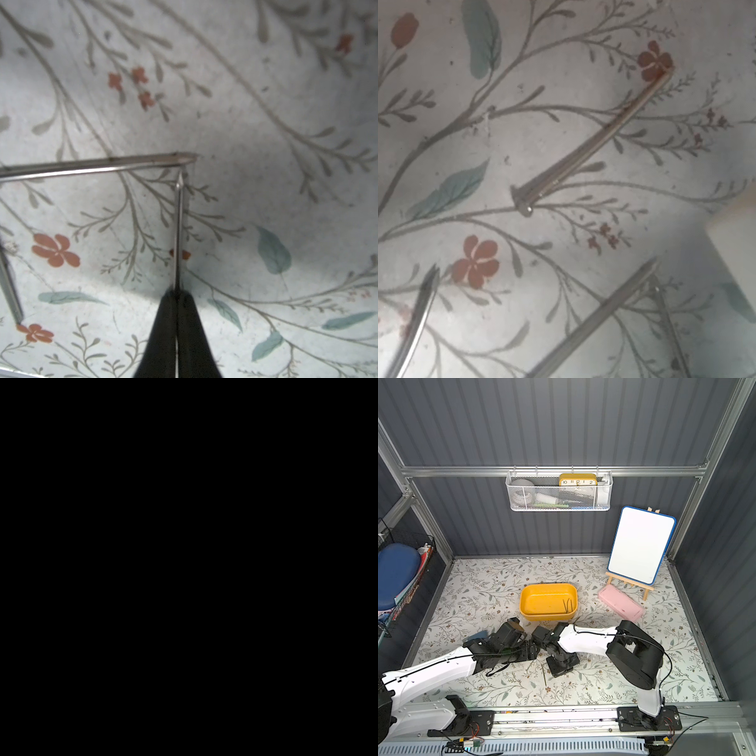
Is the spot at (474, 161) further away from the camera than the spot at (576, 340)? (yes/no)
Answer: no
How far do you reckon the spot at (658, 307) is from the spot at (619, 278)? Answer in mm.
Answer: Close to 20 mm.
What's the range from the camera to the spot at (536, 285)? Answer in mm.
Answer: Maybe 169 mm.
